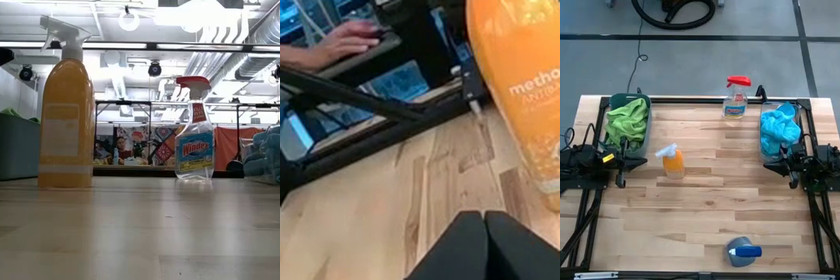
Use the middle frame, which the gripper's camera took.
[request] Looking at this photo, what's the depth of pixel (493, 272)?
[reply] It's roughly 0.085 m from the lens.
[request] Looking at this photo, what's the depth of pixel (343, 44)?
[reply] It's roughly 1.250 m from the lens.
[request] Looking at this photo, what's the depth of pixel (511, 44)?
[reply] It's roughly 0.392 m from the lens.
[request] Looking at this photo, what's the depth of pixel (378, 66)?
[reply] It's roughly 1.226 m from the lens.
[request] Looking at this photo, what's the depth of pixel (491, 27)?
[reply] It's roughly 0.396 m from the lens.
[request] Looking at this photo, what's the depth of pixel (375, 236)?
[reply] It's roughly 0.561 m from the lens.
